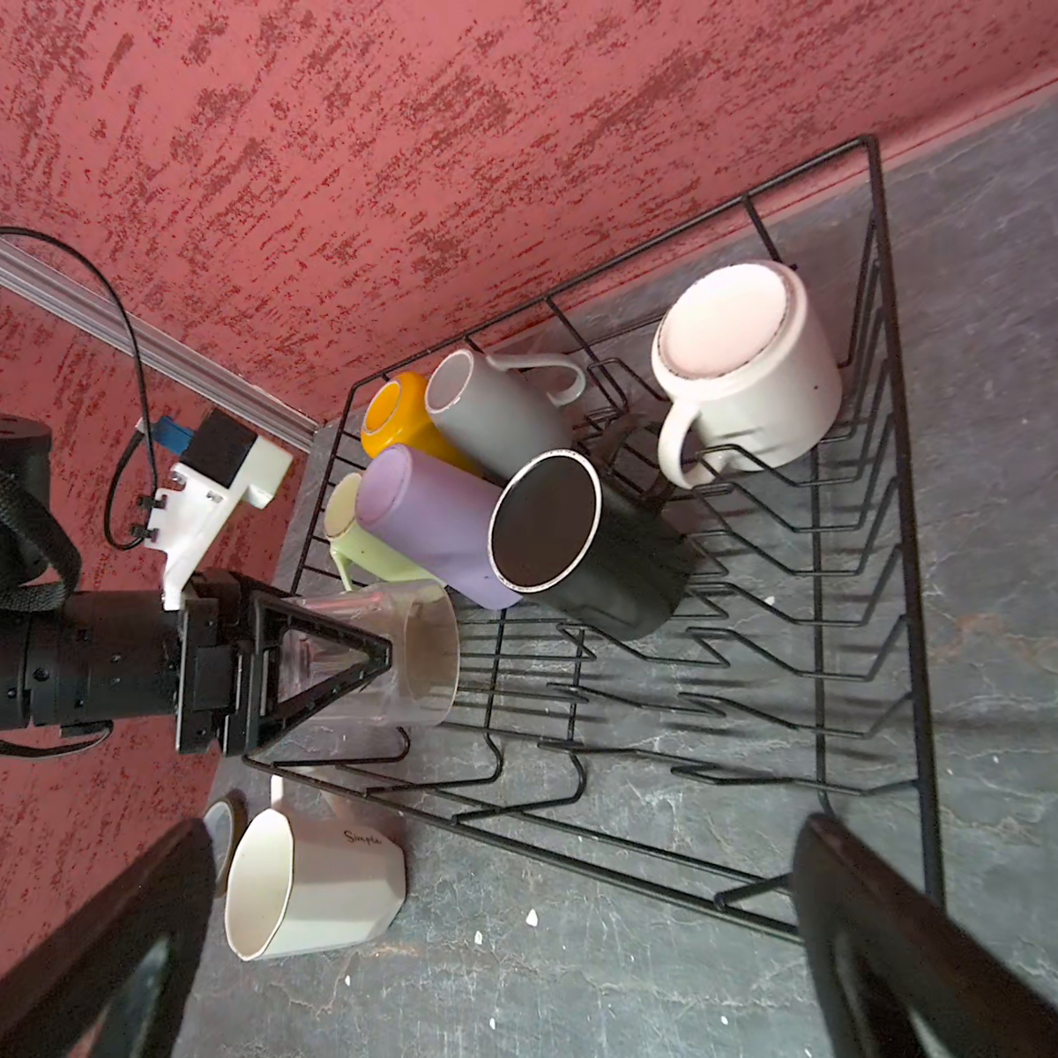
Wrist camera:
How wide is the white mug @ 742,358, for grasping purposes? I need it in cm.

8.6

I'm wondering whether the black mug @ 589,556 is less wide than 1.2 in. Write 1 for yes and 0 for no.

0

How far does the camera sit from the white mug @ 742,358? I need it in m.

0.298

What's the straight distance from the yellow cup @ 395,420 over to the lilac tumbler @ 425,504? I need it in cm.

12.4

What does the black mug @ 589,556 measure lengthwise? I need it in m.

0.120

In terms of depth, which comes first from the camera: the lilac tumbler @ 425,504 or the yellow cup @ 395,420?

lilac tumbler

